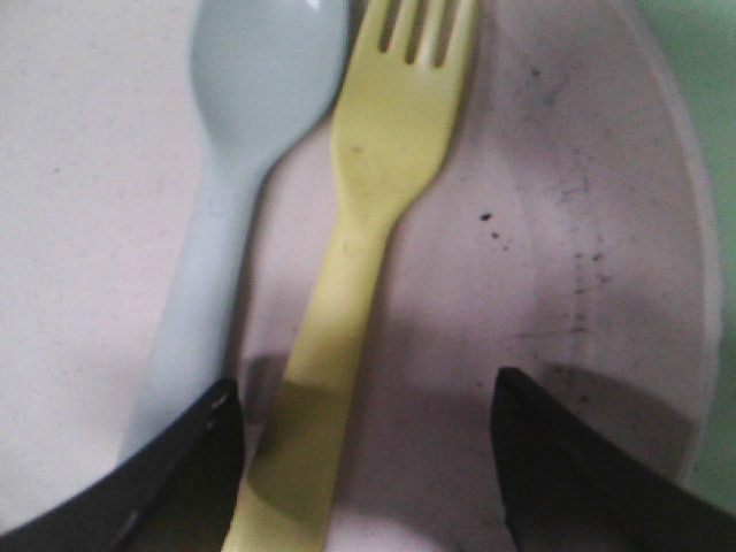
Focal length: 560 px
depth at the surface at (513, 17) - 0.114m
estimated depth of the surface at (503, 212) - 0.125m
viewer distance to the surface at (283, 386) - 0.121m
